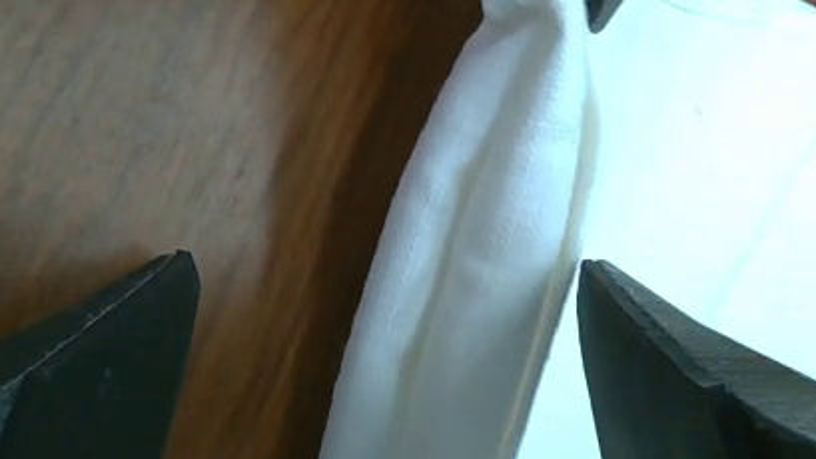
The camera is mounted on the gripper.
Estimate depth: the cloth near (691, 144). In cm, please. Roughly is fine. Use a full sentence.
=> From the viewpoint of this photo, the cloth is 25cm away.
What lateral offset do the fingertips have to make up to be aligned with the cloth? In cm, please. Roughly is fine. Use a full sentence.
=> Measured left/right from the fingertips, the cloth sits 9cm right.
